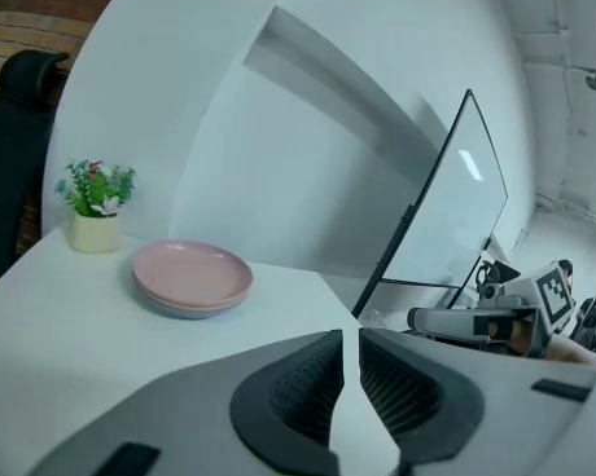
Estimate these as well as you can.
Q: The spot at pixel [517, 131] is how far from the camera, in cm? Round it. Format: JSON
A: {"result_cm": 99}
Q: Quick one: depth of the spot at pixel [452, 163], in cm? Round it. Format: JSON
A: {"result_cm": 61}
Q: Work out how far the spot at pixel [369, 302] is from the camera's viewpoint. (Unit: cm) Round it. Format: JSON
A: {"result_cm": 129}
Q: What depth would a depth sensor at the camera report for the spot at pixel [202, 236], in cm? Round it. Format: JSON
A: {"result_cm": 74}
